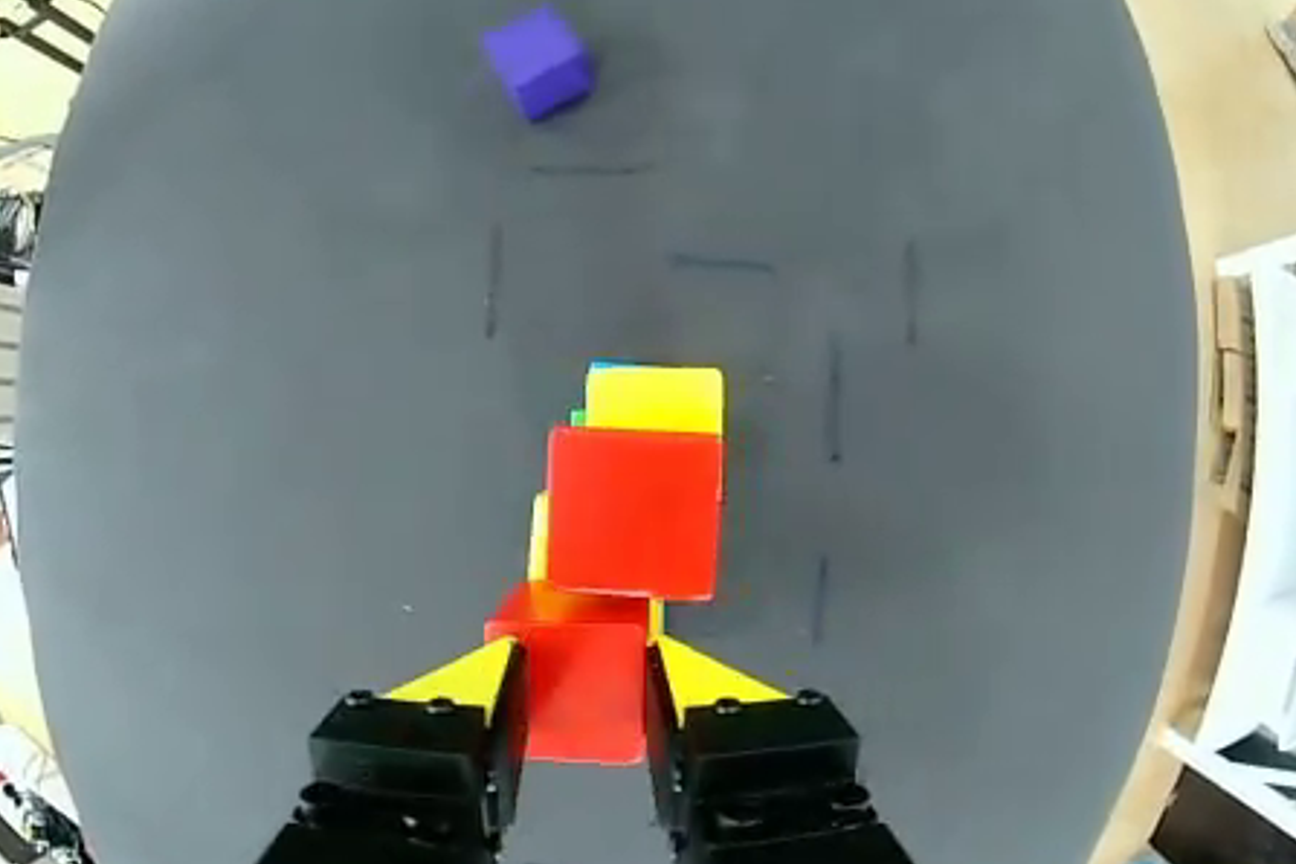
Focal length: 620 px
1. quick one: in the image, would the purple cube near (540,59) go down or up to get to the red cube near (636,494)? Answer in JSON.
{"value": "down"}
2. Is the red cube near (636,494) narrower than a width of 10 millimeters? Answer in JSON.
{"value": false}
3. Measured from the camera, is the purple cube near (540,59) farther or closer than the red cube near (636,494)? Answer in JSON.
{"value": "farther"}
